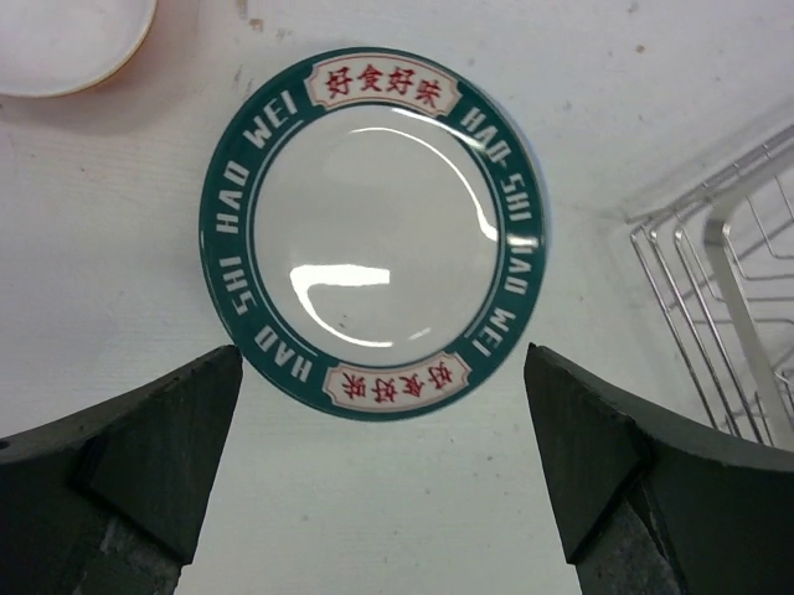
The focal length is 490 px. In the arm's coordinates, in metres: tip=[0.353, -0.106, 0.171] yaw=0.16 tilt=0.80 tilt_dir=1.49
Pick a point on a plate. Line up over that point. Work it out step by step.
Plate: at (374, 223)
Spot straight below the gripper: (331, 330)
Gap right in the image ≈ 0.028 m
Gap up in the image ≈ 0.061 m
Image right, in the arm's axes = (cos(yaw), sin(yaw)) = (cos(0.16), sin(0.16)) = (0.987, 0.159)
Image up, in the arm's axes = (-sin(yaw), cos(yaw)) = (-0.159, 0.987)
Move = gap right · image right + gap up · image up = 0.028 · (0.987, 0.159) + 0.061 · (-0.159, 0.987) = (0.018, 0.065) m
Target = tip + move = (0.353, -0.106) + (0.018, 0.065) = (0.371, -0.041) m
Distance to move = √(0.018² + 0.065²) = 0.067 m
Lined up already (within 0.02 m)? 0.067 ≥ 0.02, so no
